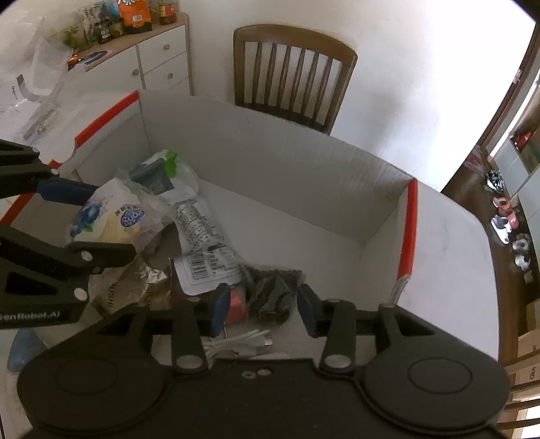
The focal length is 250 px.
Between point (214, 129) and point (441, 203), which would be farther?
point (441, 203)

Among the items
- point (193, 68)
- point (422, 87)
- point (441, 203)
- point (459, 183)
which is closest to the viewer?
point (441, 203)

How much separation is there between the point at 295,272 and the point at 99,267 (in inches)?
6.29

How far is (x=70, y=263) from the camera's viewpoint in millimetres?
95

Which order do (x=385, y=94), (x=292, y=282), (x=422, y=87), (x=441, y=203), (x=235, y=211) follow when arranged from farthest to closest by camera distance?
(x=385, y=94)
(x=422, y=87)
(x=441, y=203)
(x=235, y=211)
(x=292, y=282)

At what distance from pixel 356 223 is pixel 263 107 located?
0.901 m

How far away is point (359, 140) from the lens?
39.53 inches

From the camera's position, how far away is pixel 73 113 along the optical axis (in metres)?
0.371

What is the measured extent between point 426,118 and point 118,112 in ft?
3.393

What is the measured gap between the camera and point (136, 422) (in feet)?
0.113

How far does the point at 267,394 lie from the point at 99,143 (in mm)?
251

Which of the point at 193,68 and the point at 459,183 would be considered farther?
the point at 459,183

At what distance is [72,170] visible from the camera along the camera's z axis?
0.177 metres

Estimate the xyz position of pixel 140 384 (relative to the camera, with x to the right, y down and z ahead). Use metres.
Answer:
(-0.028, 0.035, 0.045)

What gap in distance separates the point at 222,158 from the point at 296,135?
0.290ft

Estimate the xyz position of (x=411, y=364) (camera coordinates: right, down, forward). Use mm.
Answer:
(38, 35, 50)

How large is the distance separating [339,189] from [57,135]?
50.2 centimetres

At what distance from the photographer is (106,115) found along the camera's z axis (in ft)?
0.626

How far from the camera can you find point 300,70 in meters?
0.828

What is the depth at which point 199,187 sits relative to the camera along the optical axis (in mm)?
282

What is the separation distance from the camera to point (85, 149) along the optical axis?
0.184 m

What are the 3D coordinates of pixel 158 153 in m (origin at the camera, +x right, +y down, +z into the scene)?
(-0.117, -0.085, 0.252)

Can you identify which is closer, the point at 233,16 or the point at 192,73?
the point at 233,16
